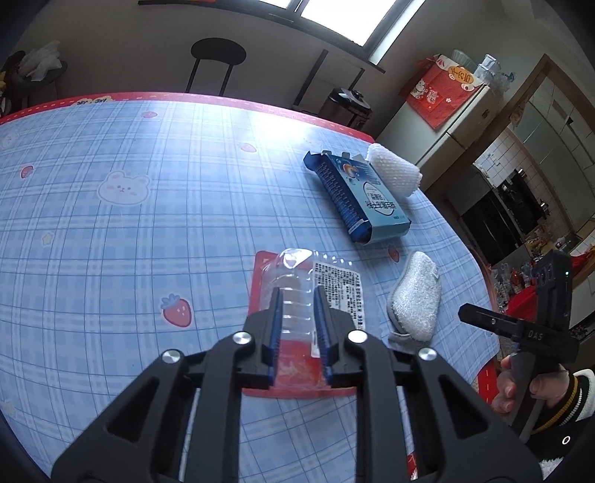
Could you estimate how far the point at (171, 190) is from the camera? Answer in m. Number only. 0.223
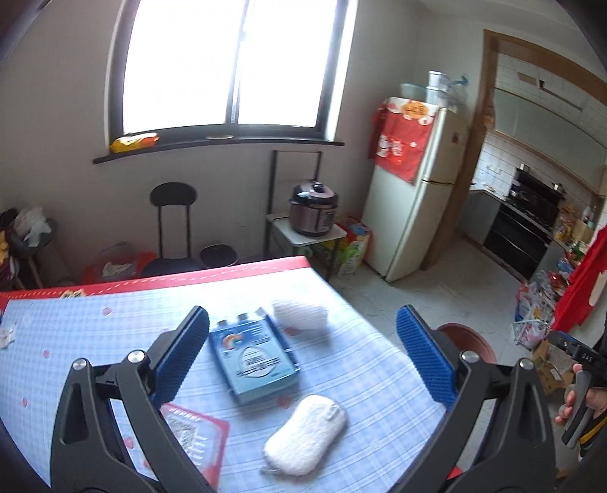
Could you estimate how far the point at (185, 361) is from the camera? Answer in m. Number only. 0.081
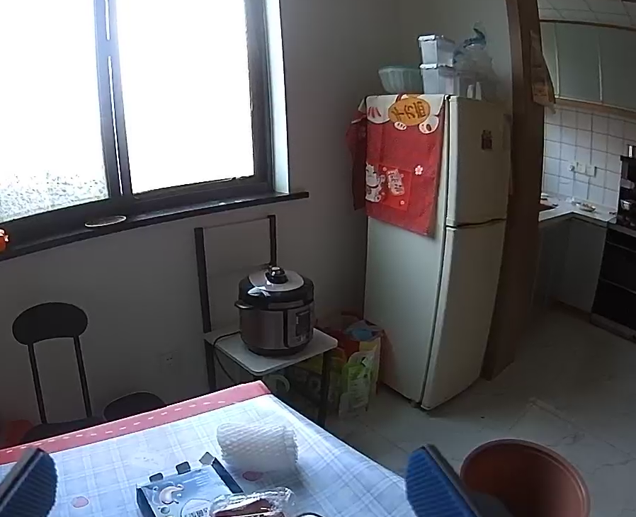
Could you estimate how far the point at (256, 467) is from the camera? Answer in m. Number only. 0.594
